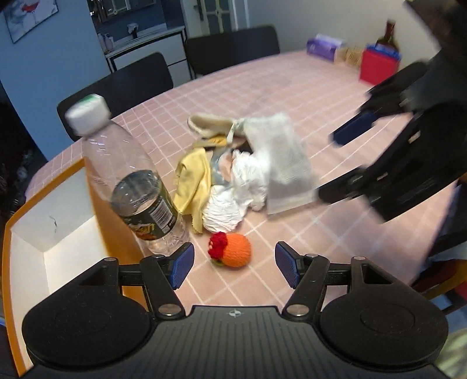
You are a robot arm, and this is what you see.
In the camera's frame, what displacement brings the knitted orange ball at (x=231, y=249) to where the white cloth at (x=222, y=213) is? Give left/right, up/down and forward/back. Use inches. Use signs: + is right and up and forward.
Answer: [-0.4, +1.5, +1.3]
Is the knitted orange ball narrow enough to grasp if the fingers open to 1 inch? (Y/N)
Answer: N.
